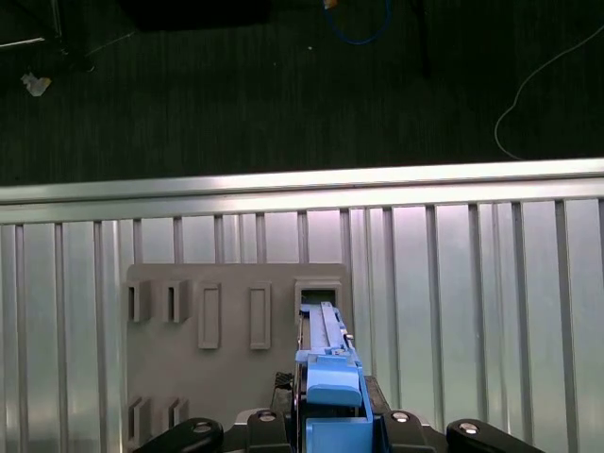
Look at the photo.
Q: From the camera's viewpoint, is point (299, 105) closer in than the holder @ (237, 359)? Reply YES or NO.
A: NO
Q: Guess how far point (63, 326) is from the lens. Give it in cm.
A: About 36 cm.
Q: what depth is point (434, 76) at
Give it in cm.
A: Roughly 117 cm from the viewpoint.
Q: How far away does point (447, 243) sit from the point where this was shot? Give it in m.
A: Roughly 0.35 m.
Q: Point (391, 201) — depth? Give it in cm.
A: That's 35 cm.
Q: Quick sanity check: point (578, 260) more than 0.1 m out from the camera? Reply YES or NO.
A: YES
